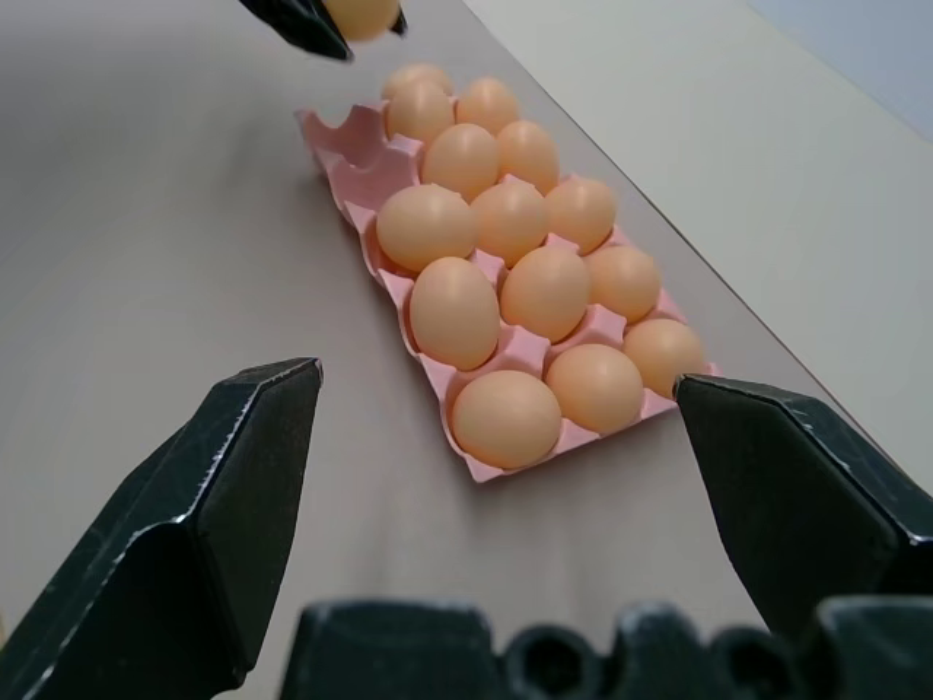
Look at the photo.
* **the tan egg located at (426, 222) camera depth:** 26 centimetres
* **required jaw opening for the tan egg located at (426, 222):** 5 centimetres
